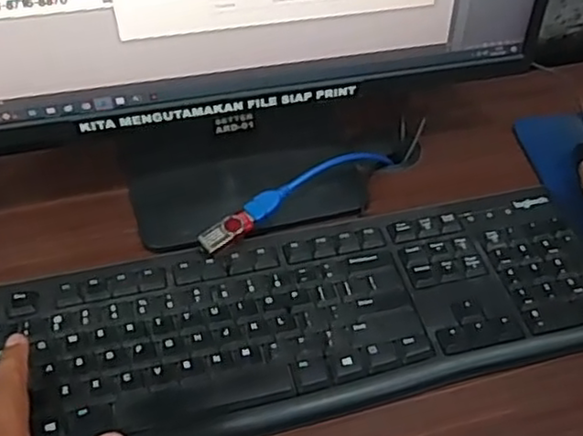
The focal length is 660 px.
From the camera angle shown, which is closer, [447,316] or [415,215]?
[447,316]

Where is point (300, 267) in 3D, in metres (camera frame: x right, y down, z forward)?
(0.007, 0.036, 0.485)

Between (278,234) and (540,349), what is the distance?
0.674ft

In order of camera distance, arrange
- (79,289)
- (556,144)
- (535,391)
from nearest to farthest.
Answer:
(535,391) → (79,289) → (556,144)

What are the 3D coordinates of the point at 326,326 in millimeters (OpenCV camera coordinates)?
(24, 74, 447)

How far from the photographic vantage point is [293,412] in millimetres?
412

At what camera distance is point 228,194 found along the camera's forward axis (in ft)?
1.820

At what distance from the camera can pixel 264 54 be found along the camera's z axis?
507 millimetres

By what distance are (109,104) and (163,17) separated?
0.259 ft

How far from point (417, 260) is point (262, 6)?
0.702 ft

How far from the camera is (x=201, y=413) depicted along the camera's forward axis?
41.0cm

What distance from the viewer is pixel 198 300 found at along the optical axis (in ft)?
1.526

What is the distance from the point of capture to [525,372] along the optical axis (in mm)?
425

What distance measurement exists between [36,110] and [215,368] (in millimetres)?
227

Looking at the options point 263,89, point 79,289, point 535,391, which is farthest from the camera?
point 263,89

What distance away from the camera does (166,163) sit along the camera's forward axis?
2.070 ft

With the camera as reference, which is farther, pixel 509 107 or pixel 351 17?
pixel 509 107

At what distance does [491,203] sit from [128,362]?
306mm

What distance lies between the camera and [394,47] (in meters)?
0.522

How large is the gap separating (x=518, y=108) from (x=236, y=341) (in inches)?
14.87

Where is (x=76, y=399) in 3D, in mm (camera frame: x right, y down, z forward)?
(-133, 113, 411)

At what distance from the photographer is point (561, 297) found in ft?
1.517

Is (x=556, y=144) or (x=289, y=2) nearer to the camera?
(x=289, y=2)
